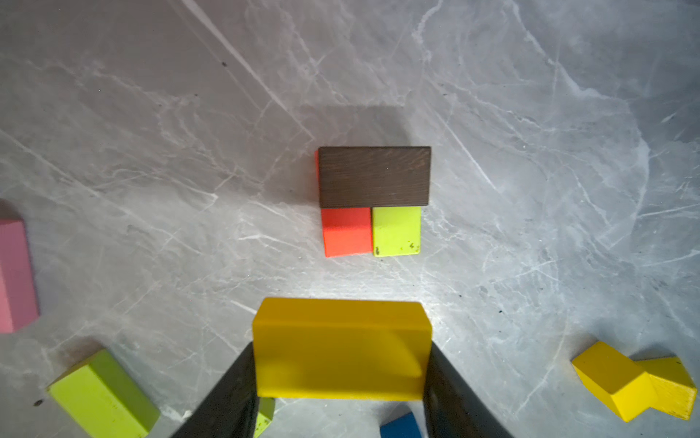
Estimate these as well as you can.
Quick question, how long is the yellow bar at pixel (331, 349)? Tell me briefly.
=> I'd guess 2.4 in.
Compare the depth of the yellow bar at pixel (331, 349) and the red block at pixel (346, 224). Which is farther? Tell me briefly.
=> It's the red block.
